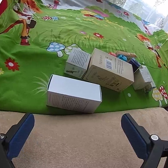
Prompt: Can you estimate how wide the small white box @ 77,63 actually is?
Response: 0.040 m

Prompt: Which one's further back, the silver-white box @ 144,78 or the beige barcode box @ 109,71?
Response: the silver-white box

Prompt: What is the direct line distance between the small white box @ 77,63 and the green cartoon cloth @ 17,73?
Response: 0.123 m

